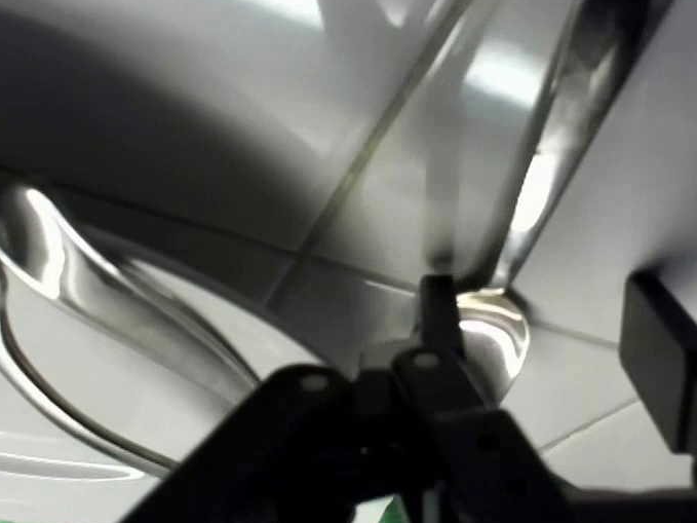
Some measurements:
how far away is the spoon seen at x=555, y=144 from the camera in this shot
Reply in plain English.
Around 128 mm.

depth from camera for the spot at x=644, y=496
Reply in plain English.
Roughly 96 mm.

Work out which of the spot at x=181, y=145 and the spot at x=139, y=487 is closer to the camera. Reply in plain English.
Should be the spot at x=181, y=145.

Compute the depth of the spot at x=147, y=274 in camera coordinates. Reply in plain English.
It's about 123 mm away.

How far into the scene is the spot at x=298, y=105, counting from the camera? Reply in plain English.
Somewhere near 128 mm.

